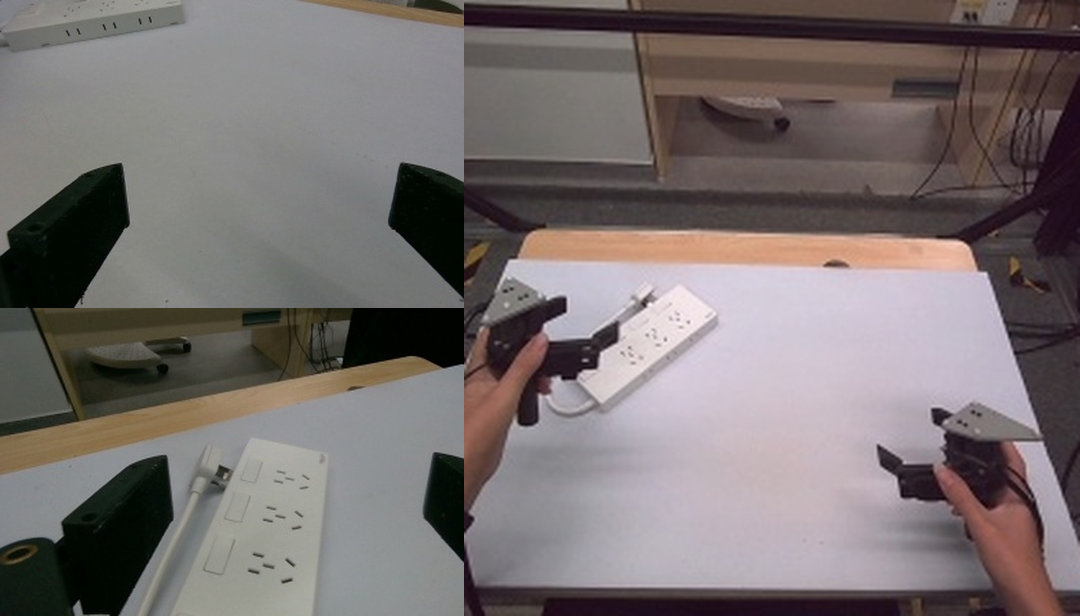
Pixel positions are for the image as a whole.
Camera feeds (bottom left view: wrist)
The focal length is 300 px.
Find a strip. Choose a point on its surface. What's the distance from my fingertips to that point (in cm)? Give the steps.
Where the fingertips would meet: pixel (291, 471), depth: about 11.4 cm
Strip: pixel (263, 539), depth: about 22.4 cm
Ahead = object depth - fingertip depth = 22.4 - 11.4 = 11.0 cm
Right of the fingertips: about -1.1 cm
Down from the fingertips: about 5.9 cm
Distance = sqrt(ahead^2 + right^2 + down^2) = sqrt(11.0^2 + (-1.1)^2 + 5.9^2) = 12.5 cm
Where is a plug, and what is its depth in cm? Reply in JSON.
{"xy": [211, 467], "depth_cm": 26.7}
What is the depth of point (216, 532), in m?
0.22
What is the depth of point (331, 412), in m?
0.41
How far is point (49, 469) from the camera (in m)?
0.29
